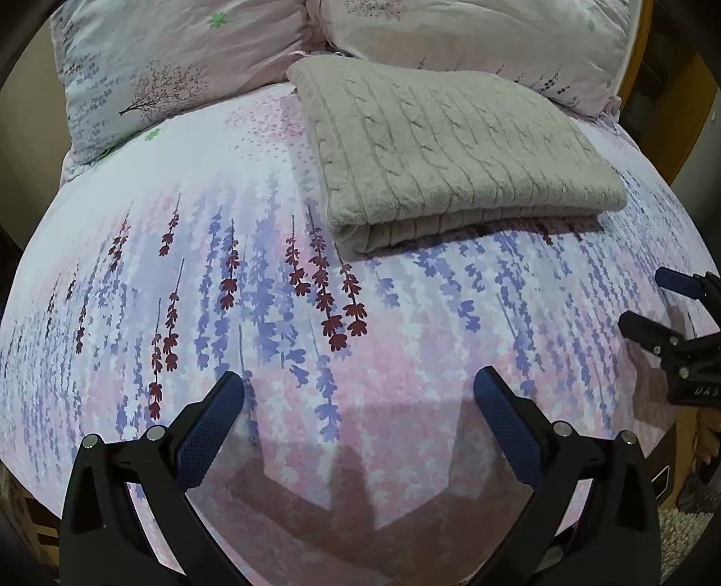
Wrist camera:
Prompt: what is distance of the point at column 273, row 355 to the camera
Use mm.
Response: 119 mm

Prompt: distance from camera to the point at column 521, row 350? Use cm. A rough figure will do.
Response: 12 cm

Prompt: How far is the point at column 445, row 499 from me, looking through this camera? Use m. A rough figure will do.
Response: 0.09 m

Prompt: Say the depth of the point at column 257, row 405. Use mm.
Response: 107 mm

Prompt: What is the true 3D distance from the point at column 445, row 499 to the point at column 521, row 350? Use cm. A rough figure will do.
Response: 8 cm

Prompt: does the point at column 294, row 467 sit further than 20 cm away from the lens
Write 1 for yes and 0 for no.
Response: 0

